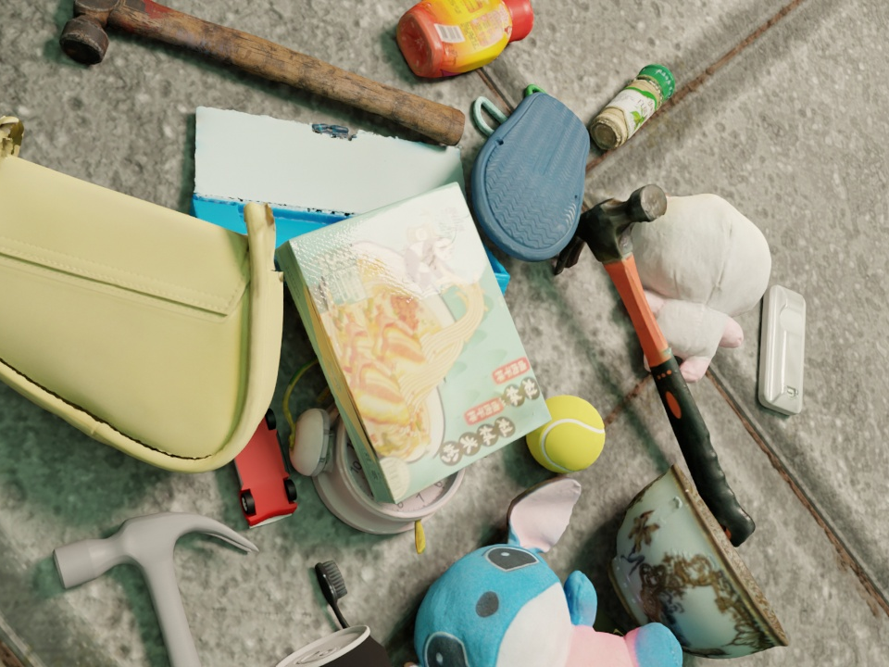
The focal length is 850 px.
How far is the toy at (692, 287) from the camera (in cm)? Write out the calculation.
Edges: (668, 197), (742, 345)
True size ≈ 15.5 cm
Size in the image = √((742 − 668)² + (345 − 197)²) = 165 px
Depth = focal length × true size / size in the image = 850 × 15.5 / 165 = 79.8 cm
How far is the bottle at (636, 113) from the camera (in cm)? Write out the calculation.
Edges: (669, 69), (595, 144)
True size ≈ 10.6 cm
Size in the image = √((669 − 595)² + (144 − 69)²) = 105 px
Depth = focal length × true size / size in the image = 850 × 10.6 / 105 = 85.8 cm
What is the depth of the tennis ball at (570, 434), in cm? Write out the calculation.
Edges: (525, 436), (605, 436)
True size ≈ 6.7 cm
Size in the image = 605 − 525 = 80 px
Depth = focal length × true size / size in the image = 850 × 6.7 / 80 = 71.2 cm
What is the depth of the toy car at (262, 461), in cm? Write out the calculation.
Edges: (266, 412), (294, 511)
True size ≈ 7.6 cm
Size in the image = √((294 − 266)² + (511 − 412)²) = 103 px
Depth = focal length × true size / size in the image = 850 × 7.6 / 103 = 62.7 cm
